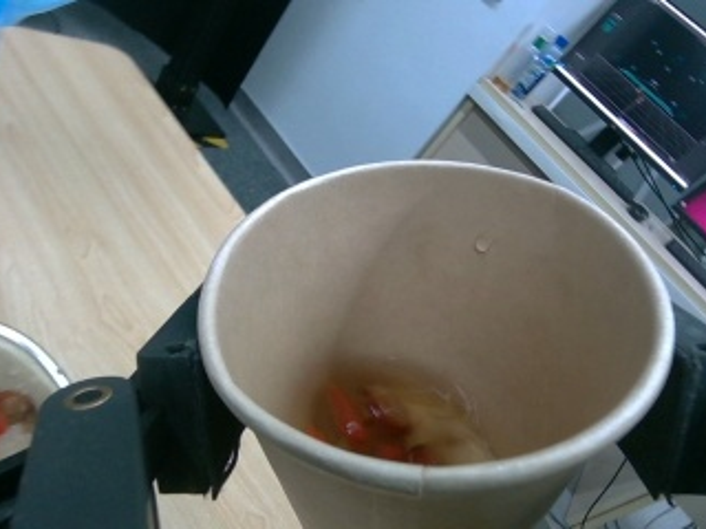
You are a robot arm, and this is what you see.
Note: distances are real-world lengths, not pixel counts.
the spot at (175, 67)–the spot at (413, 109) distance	77 cm
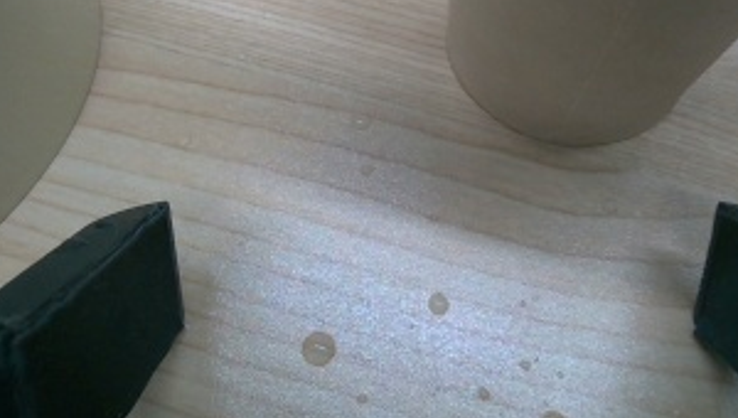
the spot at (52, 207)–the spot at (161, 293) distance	5 cm
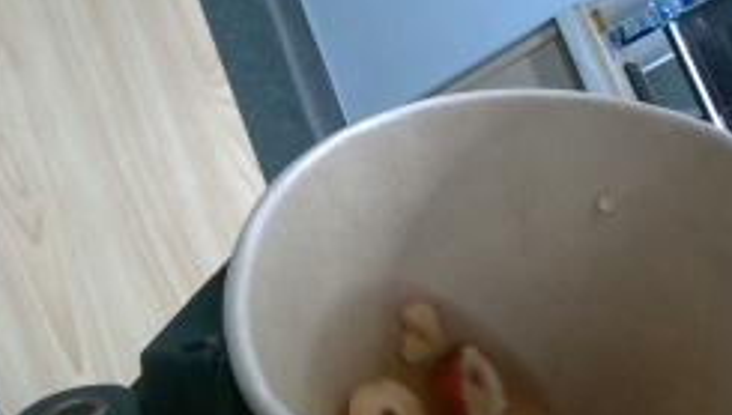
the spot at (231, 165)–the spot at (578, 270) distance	41 cm
